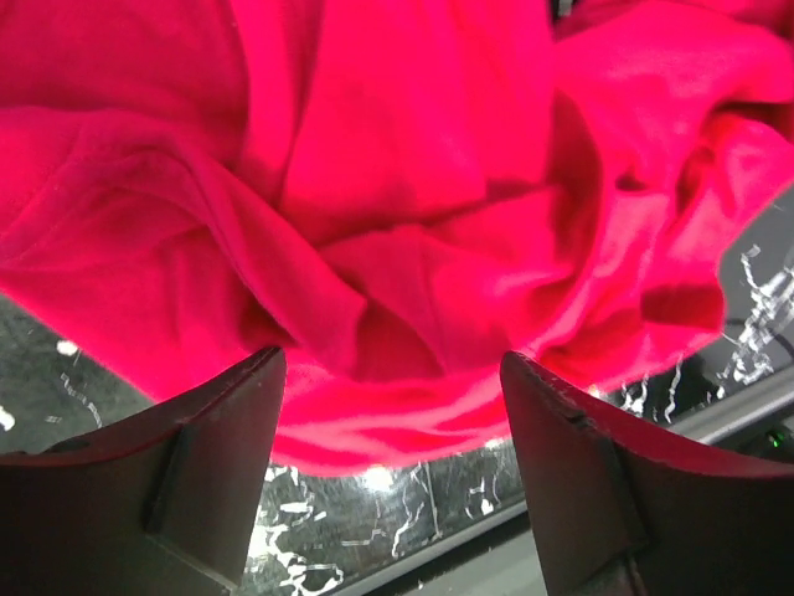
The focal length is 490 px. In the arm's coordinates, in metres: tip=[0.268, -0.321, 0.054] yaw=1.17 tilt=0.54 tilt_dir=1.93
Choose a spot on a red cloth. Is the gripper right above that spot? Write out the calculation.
Red cloth: pixel (401, 191)
Going straight down, the gripper lands at: (386, 356)
Gap right in the picture ≈ 0.011 m
Gap up in the picture ≈ 0.047 m
Picture right, in the arm's axes = (cos(yaw), sin(yaw)) = (cos(1.17), sin(1.17)) = (0.390, 0.921)
Picture up, in the arm's axes = (-sin(yaw), cos(yaw)) = (-0.921, 0.390)
Move = gap right · picture right + gap up · picture up = 0.011 · (0.390, 0.921) + 0.047 · (-0.921, 0.390) = (-0.039, 0.028) m
Target = tip + move = (0.268, -0.321) + (-0.039, 0.028) = (0.229, -0.293) m
Length of the move = √((-0.039)² + 0.028²) = 0.048 m
Lined up (within 0.02 m)? 0.048 ≥ 0.02, so no
